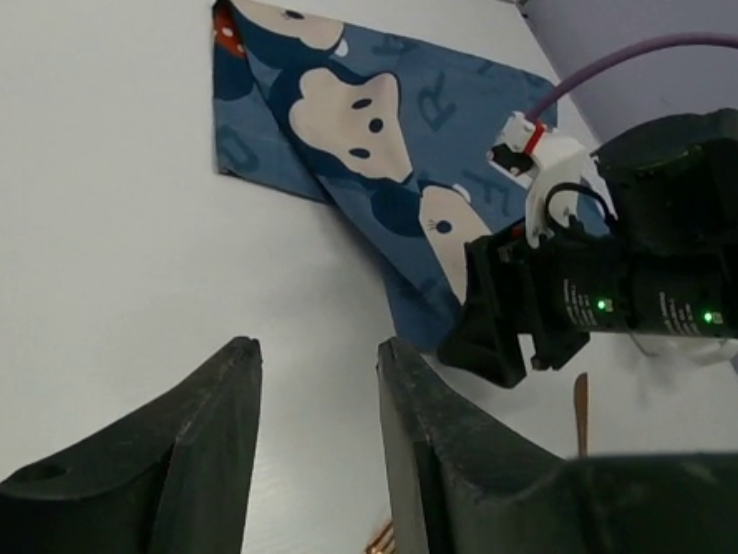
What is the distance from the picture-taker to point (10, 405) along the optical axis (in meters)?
0.333

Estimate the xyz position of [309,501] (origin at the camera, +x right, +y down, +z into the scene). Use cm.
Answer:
(-3.7, 13.9, 39.9)

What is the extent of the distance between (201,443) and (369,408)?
37.0 centimetres

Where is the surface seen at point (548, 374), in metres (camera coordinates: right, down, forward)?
(0.156, 0.085, 0.574)

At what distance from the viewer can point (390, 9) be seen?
2.384ft

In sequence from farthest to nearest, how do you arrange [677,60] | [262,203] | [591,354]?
[677,60] → [591,354] → [262,203]

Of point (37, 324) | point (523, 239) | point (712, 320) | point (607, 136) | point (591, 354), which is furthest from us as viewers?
point (607, 136)

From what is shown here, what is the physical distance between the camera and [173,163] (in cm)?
46.3

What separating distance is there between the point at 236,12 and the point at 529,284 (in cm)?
36.3

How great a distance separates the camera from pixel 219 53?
54.0 cm

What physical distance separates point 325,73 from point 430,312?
0.249 m

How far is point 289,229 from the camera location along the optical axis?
491 millimetres

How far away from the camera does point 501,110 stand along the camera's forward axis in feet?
2.388

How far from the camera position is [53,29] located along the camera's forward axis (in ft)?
1.521

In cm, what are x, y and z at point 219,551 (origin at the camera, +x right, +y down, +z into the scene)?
(-2.4, 4.4, 10.4)

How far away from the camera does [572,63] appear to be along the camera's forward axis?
3.042ft

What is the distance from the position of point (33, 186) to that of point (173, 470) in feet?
1.239

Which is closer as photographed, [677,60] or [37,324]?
[37,324]

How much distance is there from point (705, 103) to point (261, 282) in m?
0.630

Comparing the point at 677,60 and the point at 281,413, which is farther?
the point at 677,60

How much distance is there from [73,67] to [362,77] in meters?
0.277

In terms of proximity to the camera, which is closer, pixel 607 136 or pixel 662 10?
pixel 662 10

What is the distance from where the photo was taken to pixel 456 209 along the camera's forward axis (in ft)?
2.003
